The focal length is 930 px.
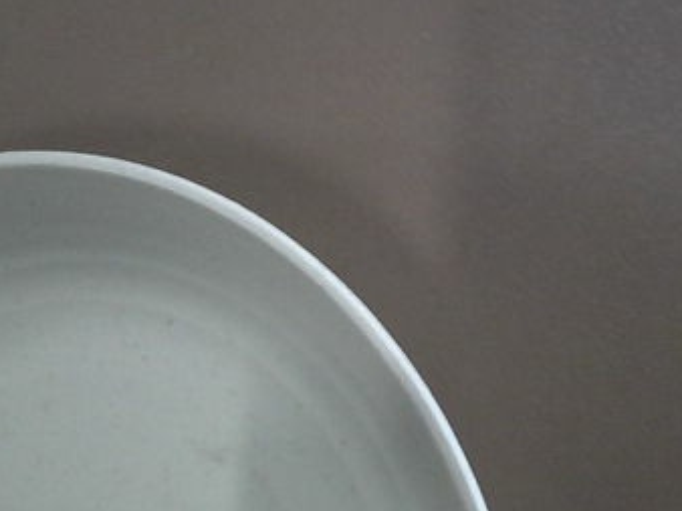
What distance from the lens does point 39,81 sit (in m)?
0.230

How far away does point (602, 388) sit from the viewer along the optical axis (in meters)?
0.188

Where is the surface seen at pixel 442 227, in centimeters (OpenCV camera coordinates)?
(2.2, -0.6, 20.0)

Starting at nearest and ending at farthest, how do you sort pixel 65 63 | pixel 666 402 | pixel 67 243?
pixel 666 402 < pixel 67 243 < pixel 65 63

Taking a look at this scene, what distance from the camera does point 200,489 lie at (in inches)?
8.02

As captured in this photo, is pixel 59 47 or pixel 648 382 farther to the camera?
pixel 59 47

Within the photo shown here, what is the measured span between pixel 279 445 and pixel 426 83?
84mm

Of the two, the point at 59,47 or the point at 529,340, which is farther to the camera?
the point at 59,47

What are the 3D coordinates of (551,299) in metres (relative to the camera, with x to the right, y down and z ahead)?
(0.044, 0.009, 0.192)

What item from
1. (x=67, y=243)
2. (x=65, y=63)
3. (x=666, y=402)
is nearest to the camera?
(x=666, y=402)

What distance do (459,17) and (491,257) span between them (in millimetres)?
54

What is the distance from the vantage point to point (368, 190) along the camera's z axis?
20.5 centimetres

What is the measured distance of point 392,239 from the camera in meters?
0.203

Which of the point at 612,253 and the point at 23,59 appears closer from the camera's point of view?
the point at 612,253

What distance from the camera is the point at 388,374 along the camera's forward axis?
0.182 metres

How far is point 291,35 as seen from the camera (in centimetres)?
21.4

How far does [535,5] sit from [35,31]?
4.74 inches

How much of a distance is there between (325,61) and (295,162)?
0.024m

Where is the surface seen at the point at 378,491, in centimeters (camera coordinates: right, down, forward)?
(0.8, 4.7, 18.9)

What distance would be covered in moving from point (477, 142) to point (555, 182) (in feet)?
0.063

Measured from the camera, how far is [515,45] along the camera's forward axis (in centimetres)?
19.9

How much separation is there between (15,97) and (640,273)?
0.152 meters

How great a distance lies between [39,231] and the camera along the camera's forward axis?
0.668ft
